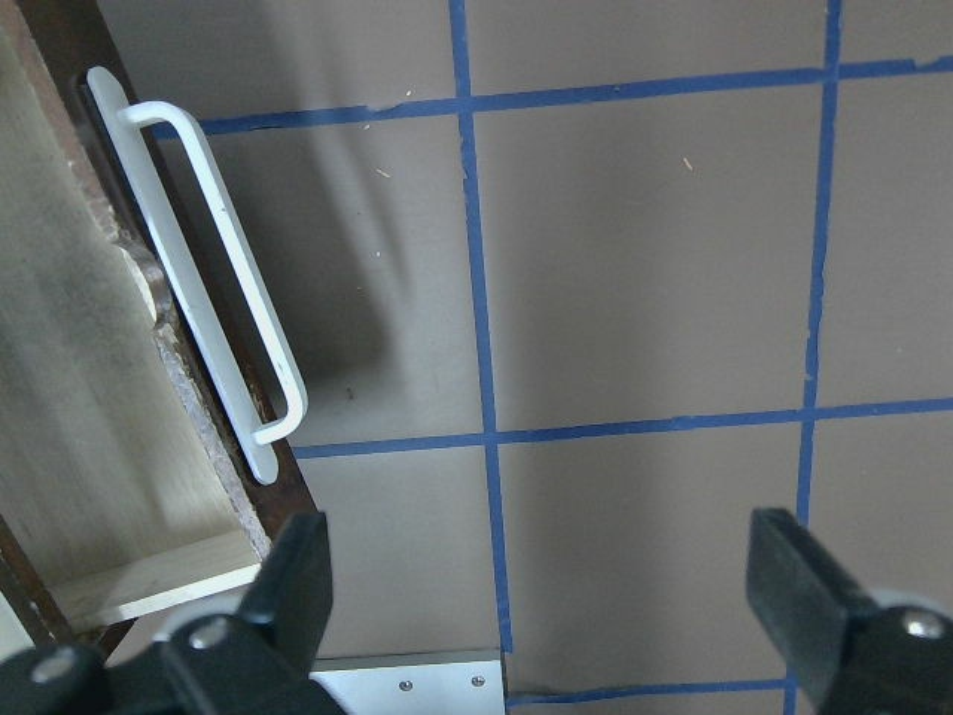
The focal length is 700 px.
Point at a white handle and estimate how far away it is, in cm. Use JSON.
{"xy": [124, 119], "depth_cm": 30.4}
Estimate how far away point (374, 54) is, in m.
0.442
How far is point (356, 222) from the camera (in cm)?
47.3
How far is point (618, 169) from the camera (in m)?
0.464
